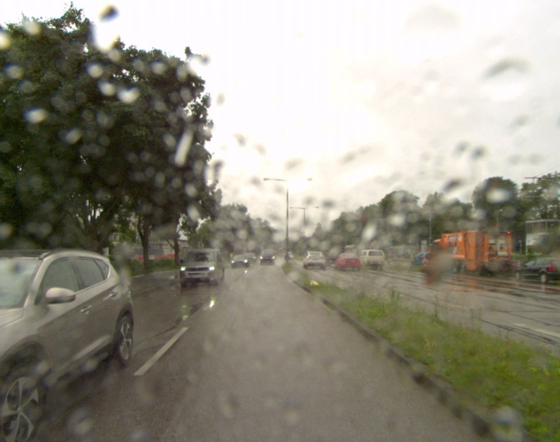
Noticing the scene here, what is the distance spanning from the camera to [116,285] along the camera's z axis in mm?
6148

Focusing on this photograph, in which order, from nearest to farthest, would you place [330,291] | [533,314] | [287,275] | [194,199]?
[533,314] → [330,291] → [287,275] → [194,199]

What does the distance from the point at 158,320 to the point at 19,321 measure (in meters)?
6.91

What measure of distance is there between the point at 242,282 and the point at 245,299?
8.59 m

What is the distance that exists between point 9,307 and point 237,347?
3926mm

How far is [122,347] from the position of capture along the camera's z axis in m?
5.70

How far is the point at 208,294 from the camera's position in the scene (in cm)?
1662

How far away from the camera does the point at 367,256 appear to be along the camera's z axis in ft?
136

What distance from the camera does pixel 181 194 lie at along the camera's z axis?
29.5 m

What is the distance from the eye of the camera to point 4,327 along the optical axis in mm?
3459

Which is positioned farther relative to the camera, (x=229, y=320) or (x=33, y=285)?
(x=229, y=320)

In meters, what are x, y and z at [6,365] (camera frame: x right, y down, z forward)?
(-2.12, 1.12, 3.12)

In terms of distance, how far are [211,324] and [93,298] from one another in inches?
190

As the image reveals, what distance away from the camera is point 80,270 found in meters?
5.12

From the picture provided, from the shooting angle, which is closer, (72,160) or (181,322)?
(181,322)

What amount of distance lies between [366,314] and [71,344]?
6531mm

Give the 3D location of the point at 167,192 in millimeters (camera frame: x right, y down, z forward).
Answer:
(-9848, -2406, 36554)

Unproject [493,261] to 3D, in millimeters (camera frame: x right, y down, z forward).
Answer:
(14231, 2776, 29278)

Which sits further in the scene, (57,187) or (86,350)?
(57,187)

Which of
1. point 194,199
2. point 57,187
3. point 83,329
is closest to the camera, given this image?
point 83,329

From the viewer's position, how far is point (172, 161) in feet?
74.6

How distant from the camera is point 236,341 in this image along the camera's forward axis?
7.86m

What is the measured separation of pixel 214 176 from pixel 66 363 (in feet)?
96.4
